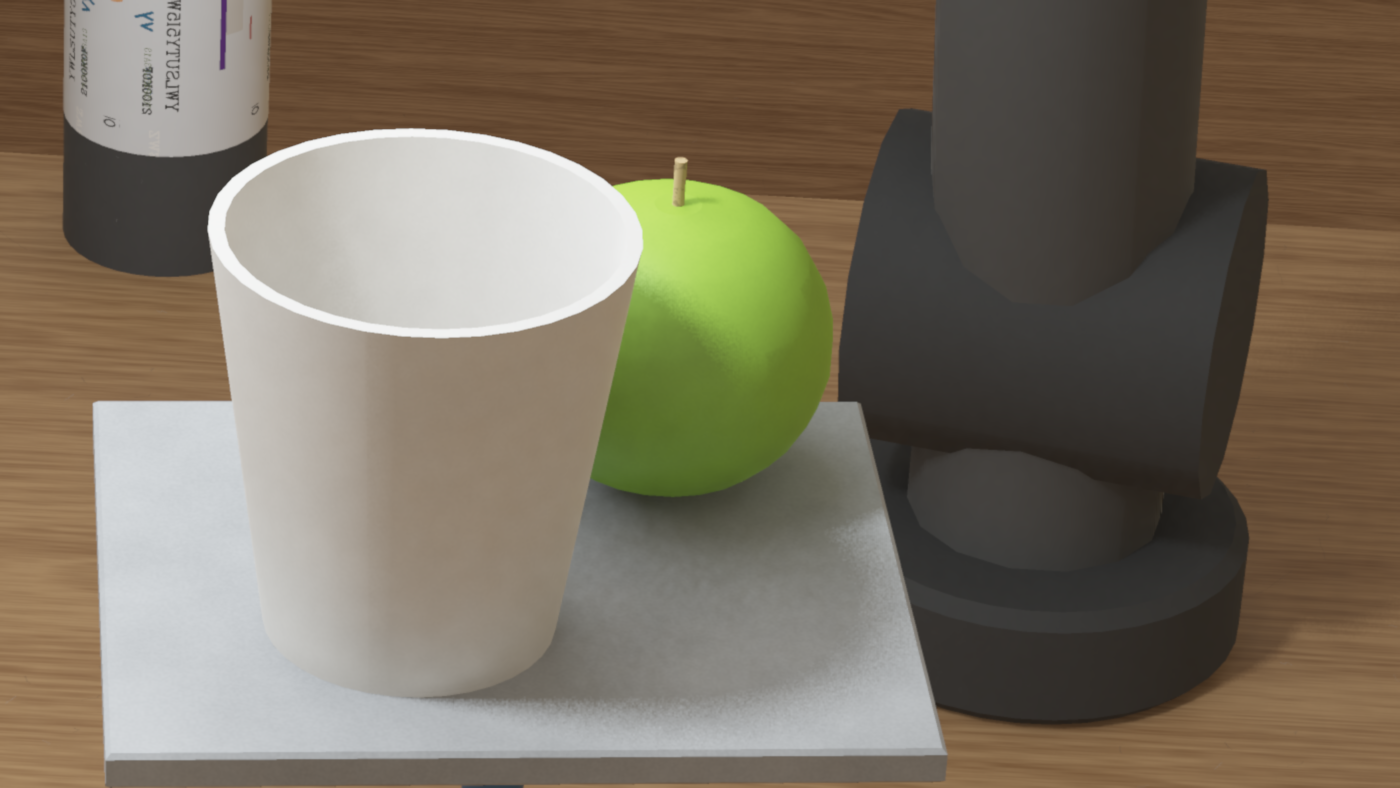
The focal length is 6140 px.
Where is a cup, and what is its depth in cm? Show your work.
Location: (412, 430)
Endpoints: (410, 129), (488, 686)
Span in pixels = sqrt((488 - 410)^2 + (686 - 129)^2) = 562 px
Real span: about 11.2 cm
Depth = focal length * real span / span in pixels = 6140 * 11.2 / 562 = 122.4 cm
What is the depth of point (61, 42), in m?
3.262
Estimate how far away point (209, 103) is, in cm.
177.6
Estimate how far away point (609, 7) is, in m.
3.338
